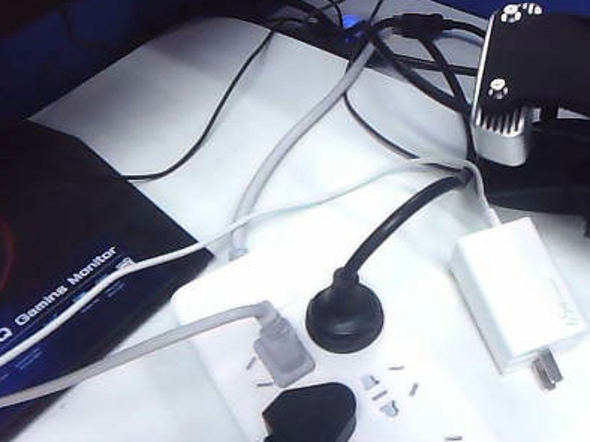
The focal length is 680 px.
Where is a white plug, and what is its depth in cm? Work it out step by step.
Location: (527, 316)
Opposite edges: (485, 231), (559, 380)
Apparent size = sqrt((559 - 485)^2 + (380 - 231)^2) = 166 px
True size: about 8.2 cm
Depth = focal length * true size / apparent size = 680 * 8.2 / 166 = 33.6 cm
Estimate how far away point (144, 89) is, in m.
0.52
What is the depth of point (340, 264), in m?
0.36
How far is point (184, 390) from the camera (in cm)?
35.0
